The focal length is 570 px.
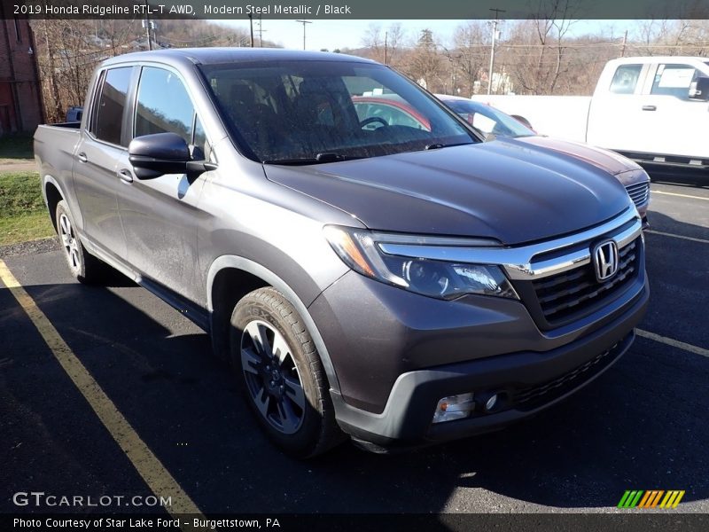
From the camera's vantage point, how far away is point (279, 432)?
2.82m

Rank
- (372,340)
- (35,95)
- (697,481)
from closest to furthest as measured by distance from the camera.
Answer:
(372,340) → (697,481) → (35,95)

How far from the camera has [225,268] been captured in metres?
2.87

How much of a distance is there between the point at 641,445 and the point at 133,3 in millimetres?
37409

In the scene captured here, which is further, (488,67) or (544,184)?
(488,67)

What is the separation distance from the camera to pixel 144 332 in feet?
14.3

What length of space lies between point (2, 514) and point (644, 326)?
4.26 meters

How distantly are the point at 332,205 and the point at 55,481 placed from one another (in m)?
1.91

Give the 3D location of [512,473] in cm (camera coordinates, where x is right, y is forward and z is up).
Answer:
(77, 275, -101)

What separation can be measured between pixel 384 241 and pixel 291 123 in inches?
48.7

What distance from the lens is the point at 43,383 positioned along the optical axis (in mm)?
3641

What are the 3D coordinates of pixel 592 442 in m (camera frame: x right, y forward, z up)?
(1.24, 2.95, -0.92)

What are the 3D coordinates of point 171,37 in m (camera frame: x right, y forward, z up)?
(-14.69, 45.34, 18.31)

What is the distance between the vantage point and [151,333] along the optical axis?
4.33 meters

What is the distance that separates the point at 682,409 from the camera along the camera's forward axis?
323 cm

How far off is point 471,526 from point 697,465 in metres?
1.24

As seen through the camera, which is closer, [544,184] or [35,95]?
[544,184]

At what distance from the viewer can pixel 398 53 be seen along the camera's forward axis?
41594mm

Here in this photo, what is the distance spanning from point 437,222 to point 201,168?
138 centimetres

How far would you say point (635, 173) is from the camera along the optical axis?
582cm

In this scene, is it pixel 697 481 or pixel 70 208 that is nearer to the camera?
pixel 697 481

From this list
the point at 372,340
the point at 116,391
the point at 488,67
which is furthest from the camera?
the point at 488,67

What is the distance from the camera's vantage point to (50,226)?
25.2 feet
